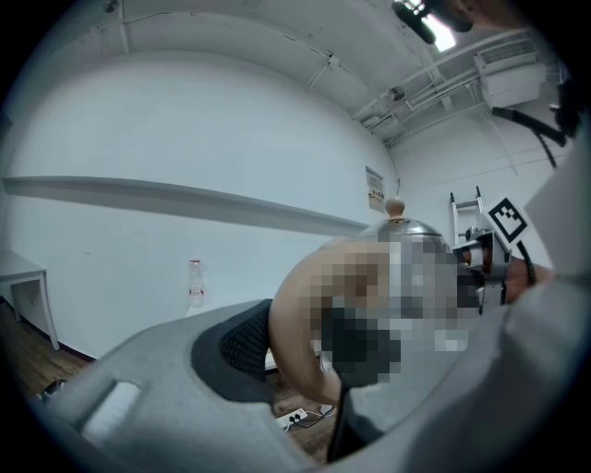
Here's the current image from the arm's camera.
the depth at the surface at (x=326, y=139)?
46.6 inches

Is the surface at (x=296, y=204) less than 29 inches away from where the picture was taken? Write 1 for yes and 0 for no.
0

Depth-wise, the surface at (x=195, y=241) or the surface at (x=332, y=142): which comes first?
the surface at (x=195, y=241)

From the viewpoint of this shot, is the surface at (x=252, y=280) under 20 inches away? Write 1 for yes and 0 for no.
0

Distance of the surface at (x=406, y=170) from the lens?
70.3 inches

